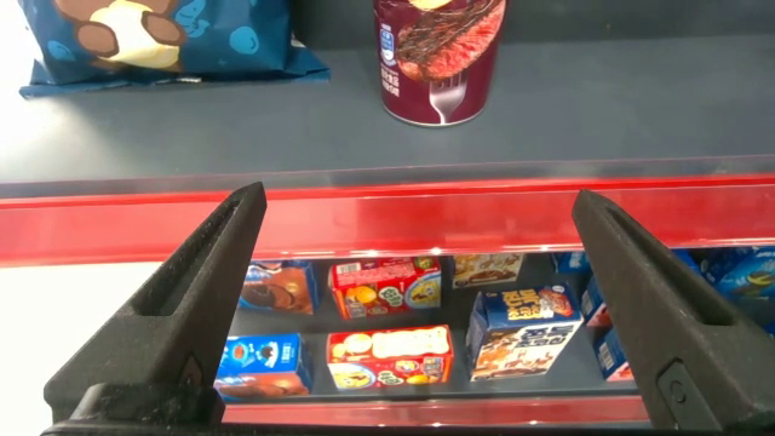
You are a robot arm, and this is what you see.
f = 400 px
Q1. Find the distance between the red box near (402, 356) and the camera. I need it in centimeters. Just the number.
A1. 45.0

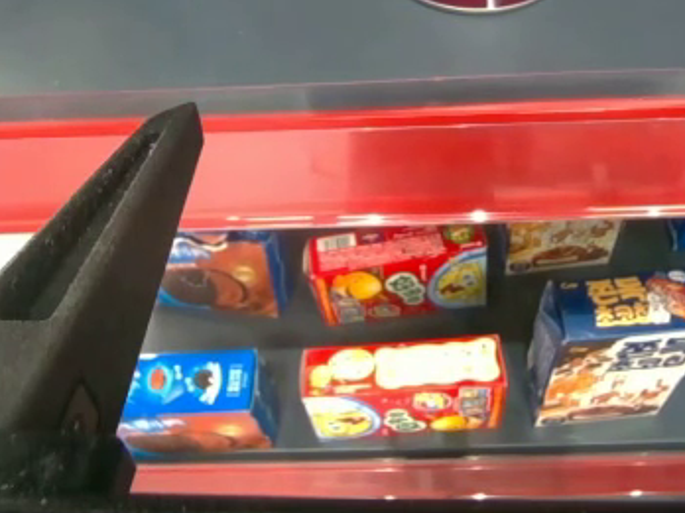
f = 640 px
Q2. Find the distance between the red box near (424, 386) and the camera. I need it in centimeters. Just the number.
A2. 44.9

